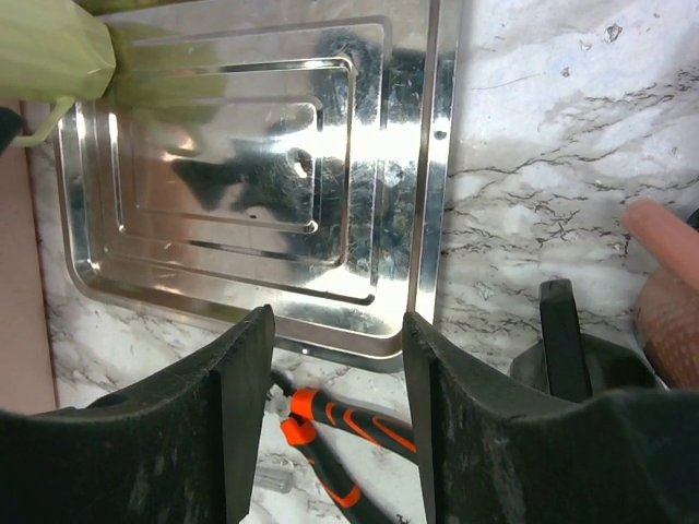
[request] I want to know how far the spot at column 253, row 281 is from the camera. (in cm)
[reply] 32.3 cm.
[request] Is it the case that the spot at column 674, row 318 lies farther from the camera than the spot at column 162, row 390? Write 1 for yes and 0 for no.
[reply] 1
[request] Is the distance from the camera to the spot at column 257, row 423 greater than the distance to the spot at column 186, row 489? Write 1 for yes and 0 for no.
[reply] 1
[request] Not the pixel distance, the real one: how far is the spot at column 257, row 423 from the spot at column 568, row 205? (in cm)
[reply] About 19.3 cm, straight-line.
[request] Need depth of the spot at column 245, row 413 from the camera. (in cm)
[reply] I'd say 11.1 cm.
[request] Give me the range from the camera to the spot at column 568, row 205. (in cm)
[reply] About 22.7 cm.
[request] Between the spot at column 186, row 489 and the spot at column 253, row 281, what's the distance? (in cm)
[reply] Straight line: 25.6 cm.
